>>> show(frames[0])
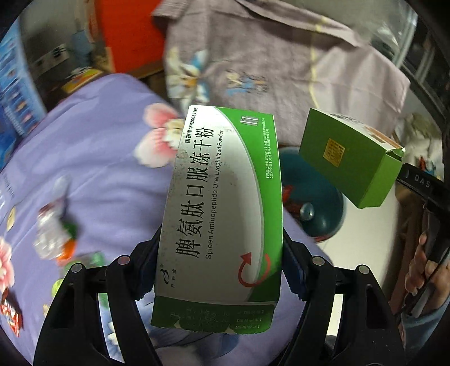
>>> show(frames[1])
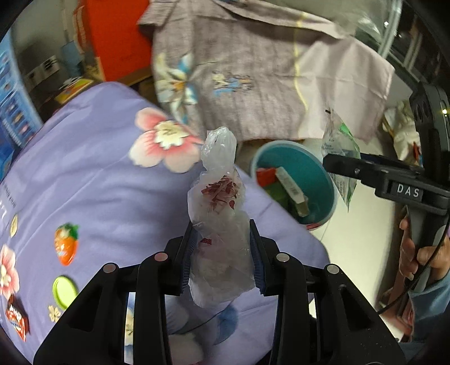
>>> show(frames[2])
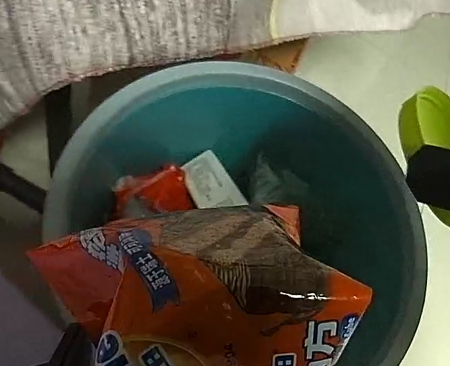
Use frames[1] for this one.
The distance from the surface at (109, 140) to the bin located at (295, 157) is 0.46 m.
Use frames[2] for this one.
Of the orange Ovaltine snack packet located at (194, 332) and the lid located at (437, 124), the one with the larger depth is the lid.
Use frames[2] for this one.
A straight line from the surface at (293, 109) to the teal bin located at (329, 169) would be 0.05 m long.
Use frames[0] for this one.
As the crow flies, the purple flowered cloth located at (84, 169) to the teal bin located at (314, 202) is 0.56 m.
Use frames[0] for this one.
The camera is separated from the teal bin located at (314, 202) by 0.45 m.
